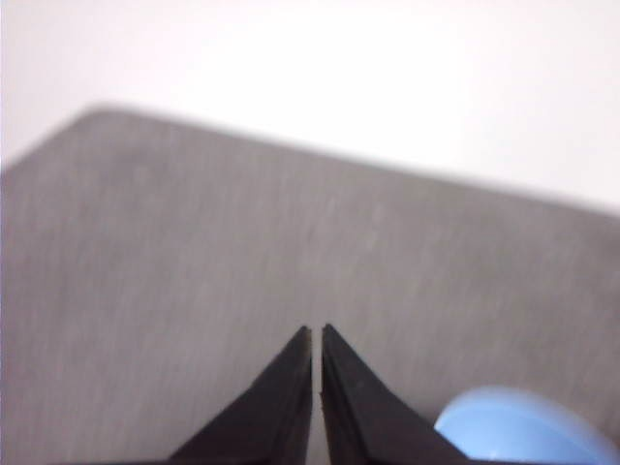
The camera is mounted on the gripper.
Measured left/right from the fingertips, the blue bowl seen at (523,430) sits 138 mm to the right.
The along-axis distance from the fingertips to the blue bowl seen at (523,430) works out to 128 mm.
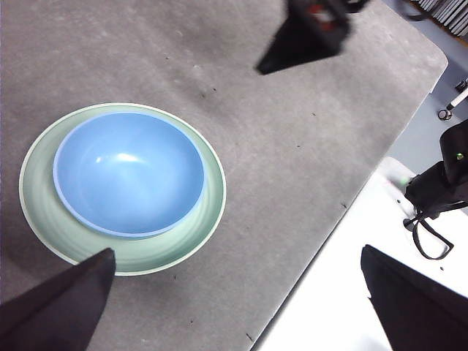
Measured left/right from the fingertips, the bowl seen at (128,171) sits 124 mm to the left.
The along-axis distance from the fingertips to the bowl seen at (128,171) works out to 240 mm.
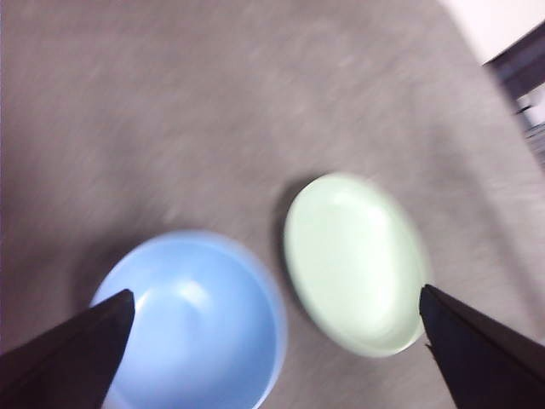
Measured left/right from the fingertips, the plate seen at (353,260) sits 84 mm to the right.
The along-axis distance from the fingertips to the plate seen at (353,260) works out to 284 mm.
